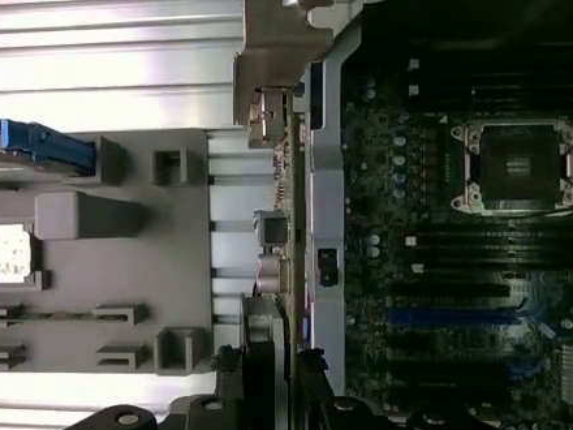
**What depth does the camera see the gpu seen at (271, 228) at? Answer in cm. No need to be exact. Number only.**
16

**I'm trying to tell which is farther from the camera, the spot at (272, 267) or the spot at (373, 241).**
spot at (373, 241)

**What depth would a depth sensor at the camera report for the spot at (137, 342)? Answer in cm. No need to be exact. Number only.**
44

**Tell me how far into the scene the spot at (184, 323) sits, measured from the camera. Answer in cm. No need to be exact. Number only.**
44

